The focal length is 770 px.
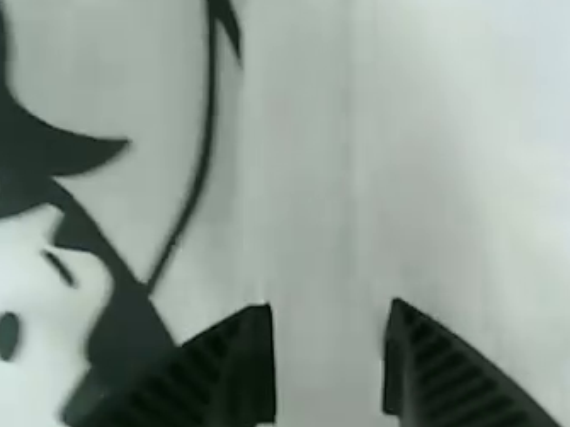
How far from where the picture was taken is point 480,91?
13.3 centimetres

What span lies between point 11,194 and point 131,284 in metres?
0.031

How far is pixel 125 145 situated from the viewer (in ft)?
0.503

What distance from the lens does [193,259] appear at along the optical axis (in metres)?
0.154

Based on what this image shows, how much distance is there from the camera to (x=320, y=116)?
0.457 feet

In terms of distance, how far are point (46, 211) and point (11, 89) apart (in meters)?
0.025

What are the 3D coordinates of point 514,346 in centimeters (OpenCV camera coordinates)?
(4.1, 2.4, 13.7)

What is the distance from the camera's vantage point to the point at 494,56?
0.131 m

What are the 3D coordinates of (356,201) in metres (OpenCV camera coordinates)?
(0.013, -0.002, 0.141)

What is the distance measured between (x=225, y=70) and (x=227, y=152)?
1.6cm

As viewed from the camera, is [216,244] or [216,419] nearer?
[216,419]

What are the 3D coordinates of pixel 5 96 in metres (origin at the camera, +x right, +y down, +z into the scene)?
(-0.056, -0.023, 0.156)

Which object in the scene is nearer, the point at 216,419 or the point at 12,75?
the point at 216,419

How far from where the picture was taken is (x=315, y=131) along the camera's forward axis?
0.140 m

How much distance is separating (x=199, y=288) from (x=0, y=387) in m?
0.047

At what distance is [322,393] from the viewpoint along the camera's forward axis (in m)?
0.145

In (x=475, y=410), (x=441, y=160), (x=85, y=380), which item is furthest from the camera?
(x=85, y=380)

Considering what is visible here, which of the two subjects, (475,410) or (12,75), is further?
(12,75)

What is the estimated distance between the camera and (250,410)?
121mm

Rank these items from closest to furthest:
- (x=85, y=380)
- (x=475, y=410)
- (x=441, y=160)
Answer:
(x=475, y=410) < (x=441, y=160) < (x=85, y=380)

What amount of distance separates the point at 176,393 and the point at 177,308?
4.8 cm

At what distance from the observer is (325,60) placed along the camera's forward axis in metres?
0.138
